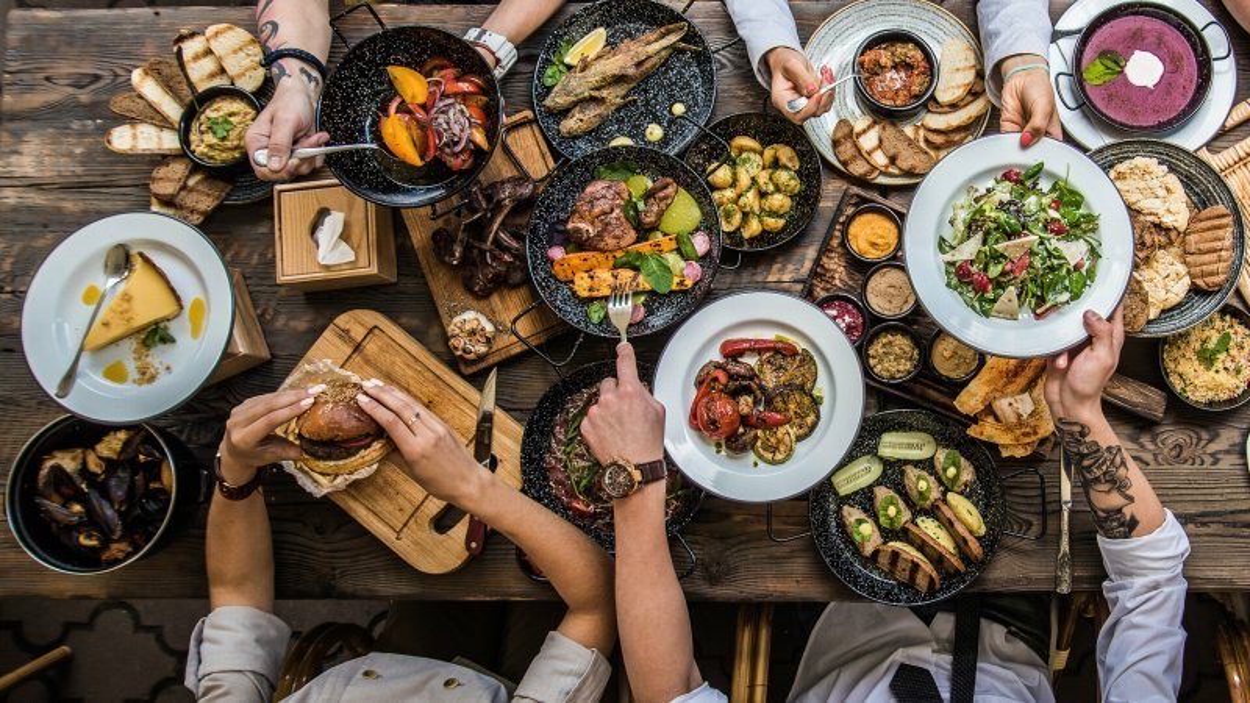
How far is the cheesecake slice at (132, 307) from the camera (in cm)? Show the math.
Opposite edges: (142, 252), (87, 351)
Real size: about 31.6 cm
Size in pixels = sqrt((142 - 87)^2 + (351 - 252)^2) = 113 px
Focal length: about 810 px
Distance from the camera = focal length * real size / size in pixels = 810 * 31.6 / 113 = 226.5 cm
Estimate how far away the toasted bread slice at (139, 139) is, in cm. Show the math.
Opposite edges: (104, 139), (179, 139)
Real size: about 23.5 cm
Size in pixels = 179 - 104 = 75 px
Distance from the camera = focal length * real size / size in pixels = 810 * 23.5 / 75 = 253.8 cm
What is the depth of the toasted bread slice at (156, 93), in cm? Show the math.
Opposite edges: (131, 71), (180, 118)
Real size: about 21.6 cm
Size in pixels = sqrt((180 - 131)^2 + (118 - 71)^2) = 68 px
Distance from the camera = focal length * real size / size in pixels = 810 * 21.6 / 68 = 257.3 cm
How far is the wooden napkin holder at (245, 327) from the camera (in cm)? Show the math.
Opposite edges: (238, 269), (212, 384)
Real size: about 35.8 cm
Size in pixels = sqrt((238 - 212)^2 + (384 - 269)^2) = 118 px
Distance from the camera = focal length * real size / size in pixels = 810 * 35.8 / 118 = 245.7 cm
